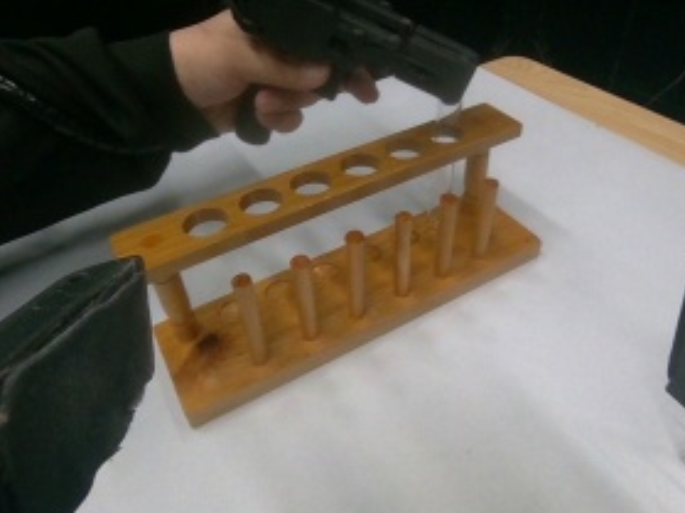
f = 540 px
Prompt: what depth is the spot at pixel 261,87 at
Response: ~12.8in

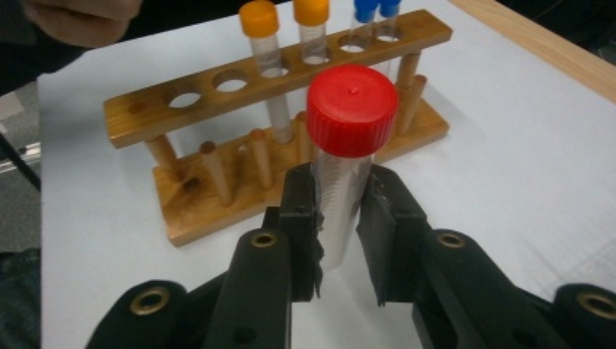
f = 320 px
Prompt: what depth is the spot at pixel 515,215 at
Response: ~9.2in

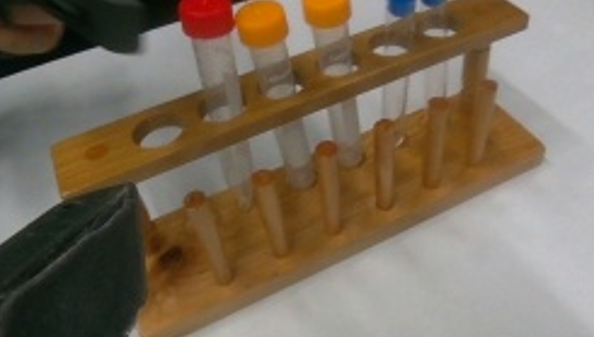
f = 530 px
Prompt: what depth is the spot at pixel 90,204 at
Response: ~3.1in

